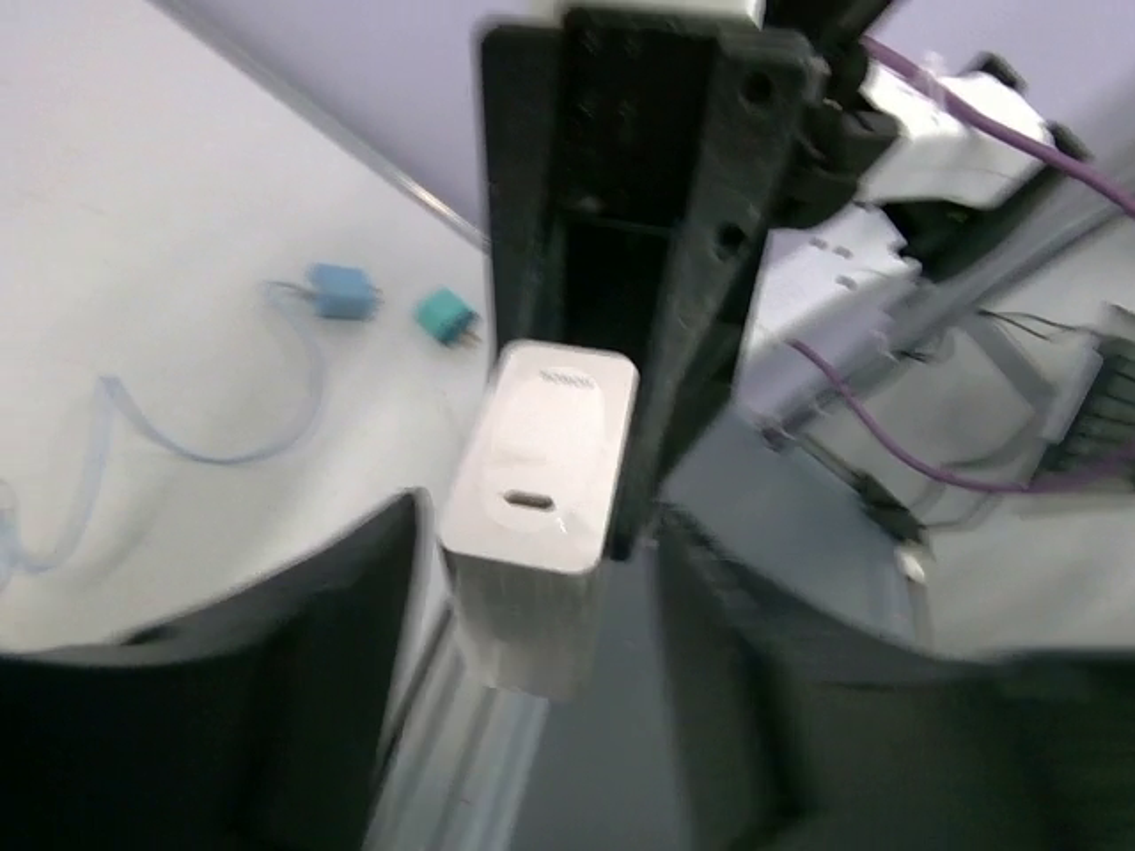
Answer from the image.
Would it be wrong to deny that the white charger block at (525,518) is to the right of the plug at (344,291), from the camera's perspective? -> Yes.
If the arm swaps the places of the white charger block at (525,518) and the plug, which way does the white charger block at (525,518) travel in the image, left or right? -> Left.
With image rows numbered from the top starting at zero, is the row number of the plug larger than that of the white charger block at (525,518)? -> No.
